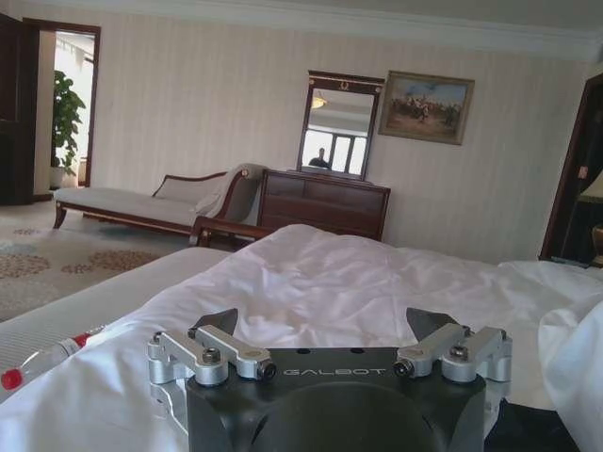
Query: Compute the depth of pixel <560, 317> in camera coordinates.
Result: 0.5 m.
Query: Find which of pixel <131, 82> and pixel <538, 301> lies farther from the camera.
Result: Pixel <131, 82>.
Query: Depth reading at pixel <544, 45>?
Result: 3.2 m.
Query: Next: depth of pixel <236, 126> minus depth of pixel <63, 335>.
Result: 2.9 m.
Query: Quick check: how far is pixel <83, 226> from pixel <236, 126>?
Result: 1.8 m.
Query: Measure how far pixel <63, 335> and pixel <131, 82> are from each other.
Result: 3.7 m.
